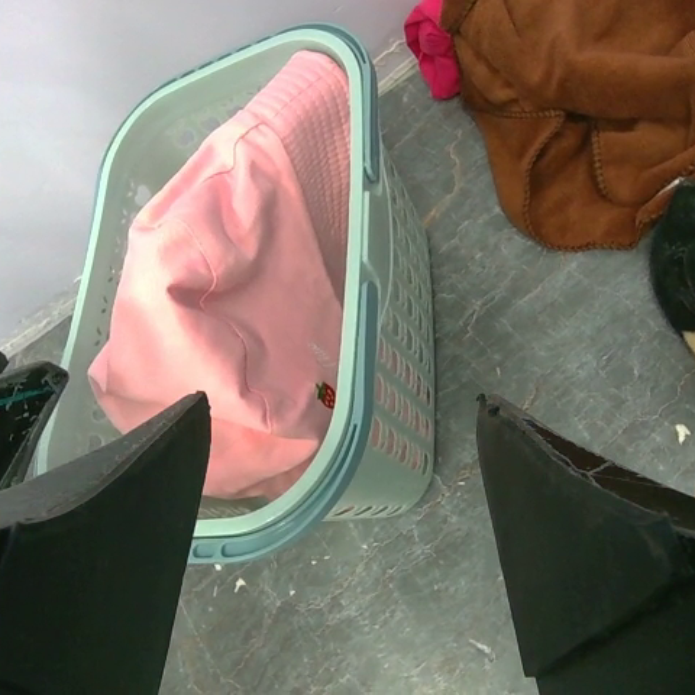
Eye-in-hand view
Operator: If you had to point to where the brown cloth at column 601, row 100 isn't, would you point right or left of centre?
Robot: left
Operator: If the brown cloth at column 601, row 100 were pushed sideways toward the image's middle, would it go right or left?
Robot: left
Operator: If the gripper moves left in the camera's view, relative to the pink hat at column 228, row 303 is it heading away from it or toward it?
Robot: toward it
